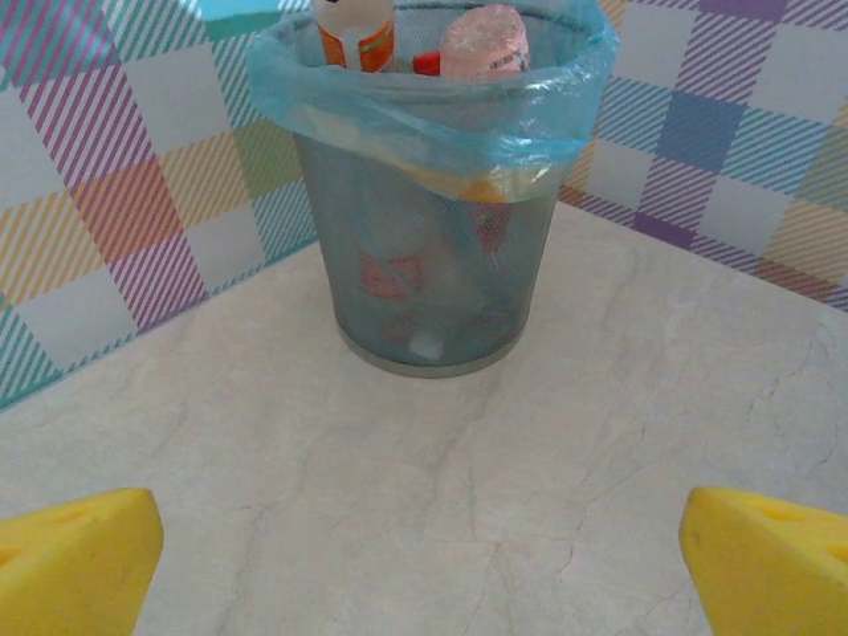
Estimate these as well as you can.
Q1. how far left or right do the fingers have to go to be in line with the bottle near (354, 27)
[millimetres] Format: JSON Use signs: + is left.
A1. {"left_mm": 50}

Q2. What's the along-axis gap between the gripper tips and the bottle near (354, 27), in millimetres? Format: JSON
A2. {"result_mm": 410}

